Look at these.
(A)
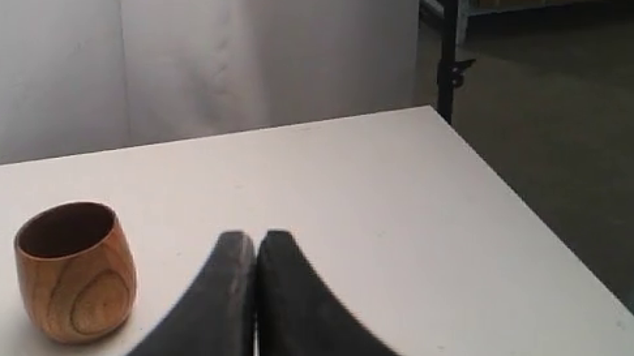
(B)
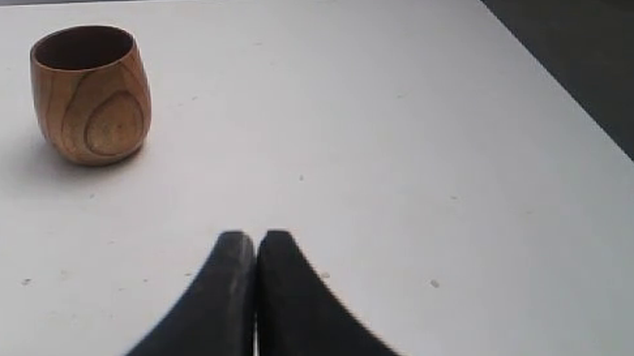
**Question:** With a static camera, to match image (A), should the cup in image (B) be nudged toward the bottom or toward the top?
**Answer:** toward the bottom

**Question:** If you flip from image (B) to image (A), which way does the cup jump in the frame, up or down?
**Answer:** down

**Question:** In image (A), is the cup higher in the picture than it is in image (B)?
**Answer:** no

